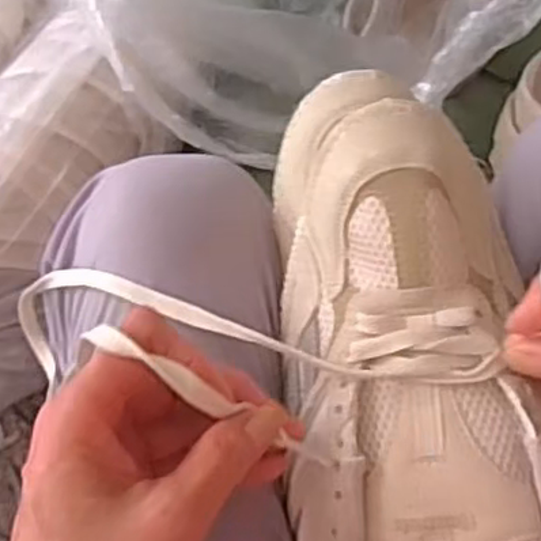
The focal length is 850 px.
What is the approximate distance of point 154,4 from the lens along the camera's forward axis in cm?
61.8

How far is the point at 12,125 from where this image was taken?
65.1 centimetres

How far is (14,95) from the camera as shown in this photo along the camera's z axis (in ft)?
2.20

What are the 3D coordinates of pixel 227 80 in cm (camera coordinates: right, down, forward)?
(-3.4, -15.0, 65.3)

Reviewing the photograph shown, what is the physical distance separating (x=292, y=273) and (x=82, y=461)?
135mm

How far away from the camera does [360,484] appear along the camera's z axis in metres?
0.34

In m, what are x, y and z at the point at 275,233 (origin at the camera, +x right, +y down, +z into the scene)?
(0.003, -0.019, 0.418)

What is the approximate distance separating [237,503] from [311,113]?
17.9cm

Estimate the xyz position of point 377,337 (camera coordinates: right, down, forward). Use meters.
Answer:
(0.044, 0.026, 0.348)

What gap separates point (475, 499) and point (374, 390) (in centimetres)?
5.5

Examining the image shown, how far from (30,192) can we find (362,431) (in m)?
0.40

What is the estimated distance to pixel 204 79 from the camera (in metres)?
0.65

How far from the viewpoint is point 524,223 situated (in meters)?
0.40

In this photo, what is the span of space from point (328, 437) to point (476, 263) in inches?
3.73

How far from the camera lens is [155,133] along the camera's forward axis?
69.7cm

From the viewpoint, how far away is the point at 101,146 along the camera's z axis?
26.16 inches

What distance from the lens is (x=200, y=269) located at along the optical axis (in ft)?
1.29
